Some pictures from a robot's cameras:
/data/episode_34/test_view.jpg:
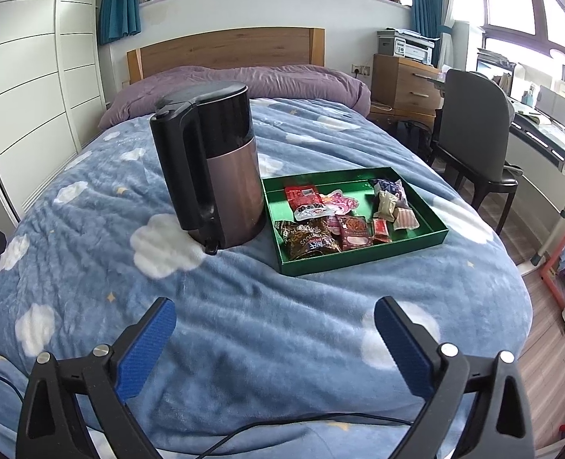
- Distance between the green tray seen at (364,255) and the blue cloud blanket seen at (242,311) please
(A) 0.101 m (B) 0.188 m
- (B) 0.188 m
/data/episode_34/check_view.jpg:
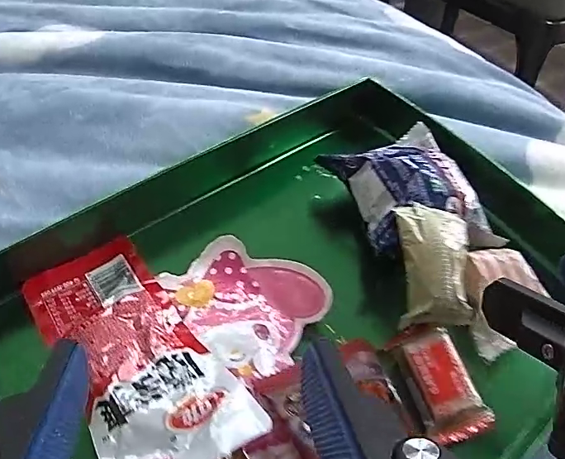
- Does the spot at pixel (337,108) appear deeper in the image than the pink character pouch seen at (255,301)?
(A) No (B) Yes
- (B) Yes
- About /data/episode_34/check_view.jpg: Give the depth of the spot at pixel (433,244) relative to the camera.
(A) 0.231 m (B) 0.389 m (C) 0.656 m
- (A) 0.231 m
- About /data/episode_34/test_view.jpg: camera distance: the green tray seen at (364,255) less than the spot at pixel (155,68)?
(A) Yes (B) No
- (A) Yes
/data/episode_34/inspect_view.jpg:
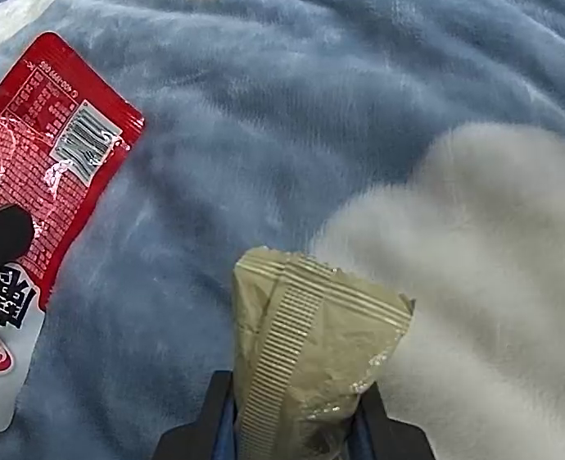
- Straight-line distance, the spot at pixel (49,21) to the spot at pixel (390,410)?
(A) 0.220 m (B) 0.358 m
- (B) 0.358 m
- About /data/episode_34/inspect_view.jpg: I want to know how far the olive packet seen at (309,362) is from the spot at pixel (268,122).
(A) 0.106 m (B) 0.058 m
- (A) 0.106 m
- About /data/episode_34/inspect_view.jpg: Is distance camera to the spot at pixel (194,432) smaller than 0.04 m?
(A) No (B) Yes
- (A) No
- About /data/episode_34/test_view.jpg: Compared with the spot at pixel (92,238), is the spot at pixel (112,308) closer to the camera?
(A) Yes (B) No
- (A) Yes
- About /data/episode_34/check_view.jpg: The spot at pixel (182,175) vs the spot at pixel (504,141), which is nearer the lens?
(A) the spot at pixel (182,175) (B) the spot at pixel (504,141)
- (A) the spot at pixel (182,175)
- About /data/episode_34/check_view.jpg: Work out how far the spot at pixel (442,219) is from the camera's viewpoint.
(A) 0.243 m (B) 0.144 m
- (A) 0.243 m
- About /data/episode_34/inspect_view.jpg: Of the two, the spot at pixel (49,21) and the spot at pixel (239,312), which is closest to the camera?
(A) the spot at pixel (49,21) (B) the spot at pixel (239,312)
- (B) the spot at pixel (239,312)
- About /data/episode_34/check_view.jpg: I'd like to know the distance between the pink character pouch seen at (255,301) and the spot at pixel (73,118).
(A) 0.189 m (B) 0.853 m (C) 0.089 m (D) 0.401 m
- (A) 0.189 m
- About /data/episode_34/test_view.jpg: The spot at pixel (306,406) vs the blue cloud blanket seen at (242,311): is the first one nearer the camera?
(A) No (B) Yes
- (B) Yes
